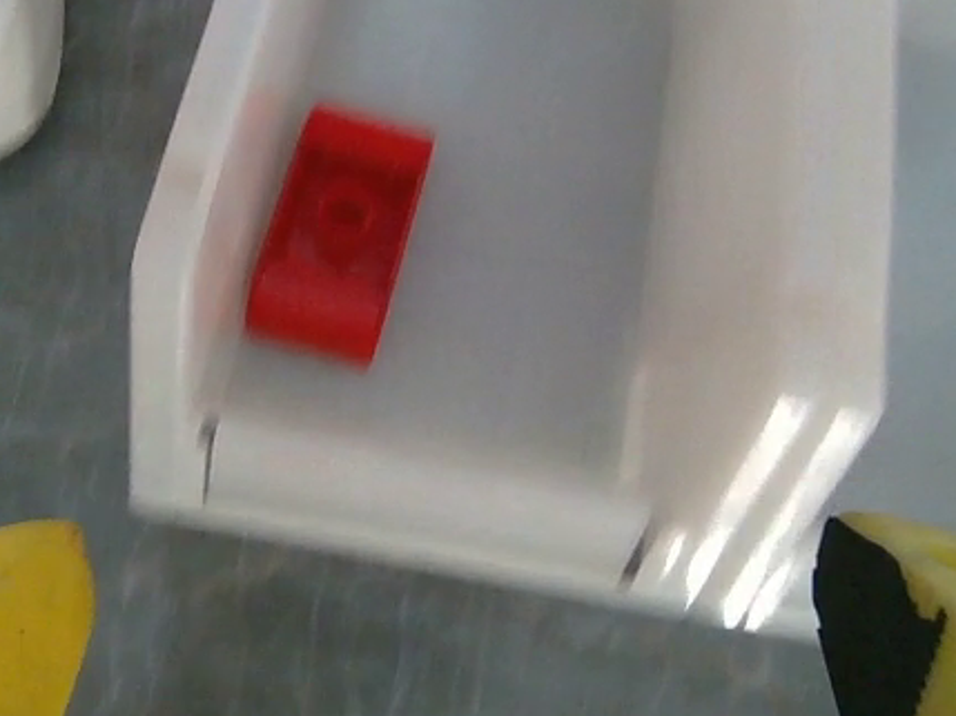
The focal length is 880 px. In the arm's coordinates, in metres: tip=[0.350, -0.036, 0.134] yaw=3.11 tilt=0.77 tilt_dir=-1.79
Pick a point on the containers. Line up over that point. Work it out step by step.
Containers: at (738, 534)
Spot straight below the gripper: (370, 538)
Offset right in the picture ~ 0.072 m
Offset up in the picture ~ 0.000 m
Picture right, in the arm's axes = (cos(yaw), sin(yaw)) = (cos(3.11), sin(3.11)) = (-1.000, 0.032)
Picture up, in the arm's axes = (-sin(yaw), cos(yaw)) = (-0.032, -1.000)
Move = offset right * picture right + offset up * picture up = 0.072 * (-1.000, 0.032) + 0.000 * (-0.032, -1.000) = (-0.072, 0.002) m
New position = tip + move = (0.350, -0.036) + (-0.072, 0.002) = (0.278, -0.034) m
Length of the move = sqrt((-0.072)**2 + 0.002**2) = 0.072 m
Lined up to begin with (within 0.02 m)? 0.072 >= 0.02, so no
